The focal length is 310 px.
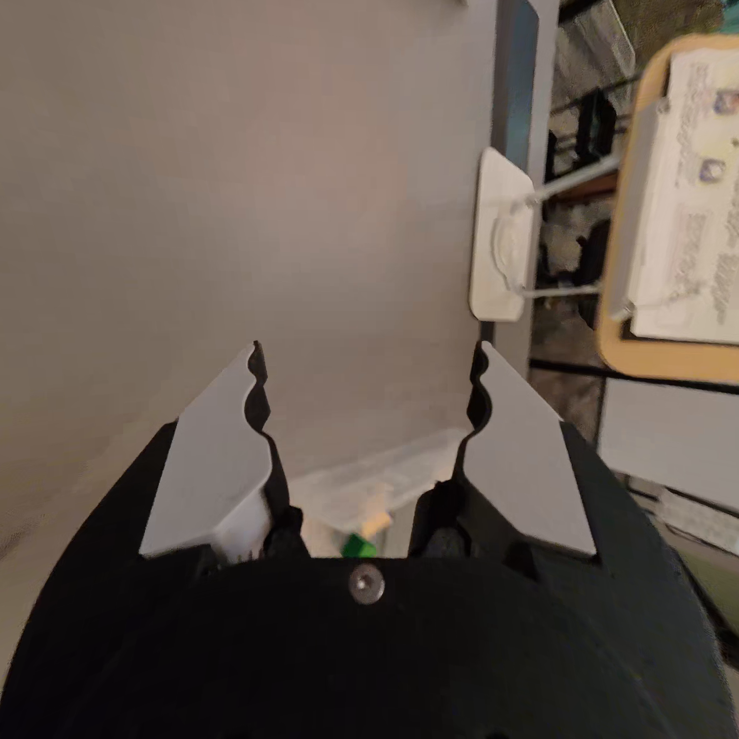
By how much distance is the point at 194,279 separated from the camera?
22.0 cm

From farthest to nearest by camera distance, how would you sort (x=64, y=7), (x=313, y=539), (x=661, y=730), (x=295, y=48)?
(x=313, y=539) → (x=295, y=48) → (x=64, y=7) → (x=661, y=730)

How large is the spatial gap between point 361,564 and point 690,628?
0.170ft

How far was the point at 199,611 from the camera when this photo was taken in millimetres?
46

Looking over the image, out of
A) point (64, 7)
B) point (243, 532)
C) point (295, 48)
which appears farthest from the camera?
point (295, 48)

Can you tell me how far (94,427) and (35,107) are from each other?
0.176 m

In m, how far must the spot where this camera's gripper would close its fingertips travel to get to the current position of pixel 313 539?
0.260

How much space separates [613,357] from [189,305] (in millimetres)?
438

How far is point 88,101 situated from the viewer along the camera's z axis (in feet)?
0.569

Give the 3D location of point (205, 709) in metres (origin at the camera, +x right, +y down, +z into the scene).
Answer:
(-0.020, 0.042, 0.038)

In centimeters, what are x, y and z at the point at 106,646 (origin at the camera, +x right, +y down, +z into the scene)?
(-3.9, 4.1, 4.5)

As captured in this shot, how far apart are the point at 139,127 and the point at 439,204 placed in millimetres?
298

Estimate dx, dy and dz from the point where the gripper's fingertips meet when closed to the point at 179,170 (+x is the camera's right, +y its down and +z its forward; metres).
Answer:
(-0.126, -0.117, 0.053)

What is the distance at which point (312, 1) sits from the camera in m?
0.243

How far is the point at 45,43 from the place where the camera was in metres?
0.160

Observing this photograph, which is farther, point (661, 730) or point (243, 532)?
point (243, 532)

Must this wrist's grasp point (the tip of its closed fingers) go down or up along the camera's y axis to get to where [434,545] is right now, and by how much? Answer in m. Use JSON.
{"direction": "down", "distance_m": 0.048}

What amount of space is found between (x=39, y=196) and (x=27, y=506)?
0.573ft

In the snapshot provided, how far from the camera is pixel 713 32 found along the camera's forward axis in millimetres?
2659

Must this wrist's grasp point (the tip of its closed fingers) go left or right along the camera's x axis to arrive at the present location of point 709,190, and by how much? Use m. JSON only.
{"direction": "right", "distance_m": 0.358}

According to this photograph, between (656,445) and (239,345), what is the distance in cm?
496.8

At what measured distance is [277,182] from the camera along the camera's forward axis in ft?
0.811

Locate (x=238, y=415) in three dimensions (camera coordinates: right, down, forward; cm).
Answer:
(-3.7, 1.3, 8.7)

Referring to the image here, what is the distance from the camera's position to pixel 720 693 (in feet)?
0.139

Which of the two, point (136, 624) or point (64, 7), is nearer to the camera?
point (136, 624)

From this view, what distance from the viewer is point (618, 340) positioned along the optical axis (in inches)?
14.13

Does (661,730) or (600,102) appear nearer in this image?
(661,730)
